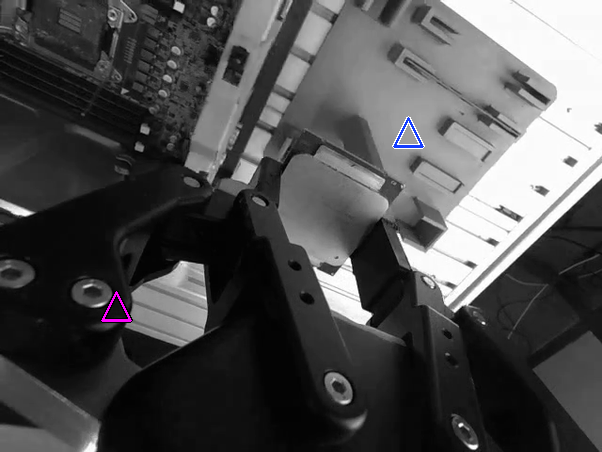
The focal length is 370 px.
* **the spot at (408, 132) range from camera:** 37.9 centimeters
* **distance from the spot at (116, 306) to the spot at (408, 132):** 36.2 centimeters
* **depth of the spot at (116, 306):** 6.2 centimeters
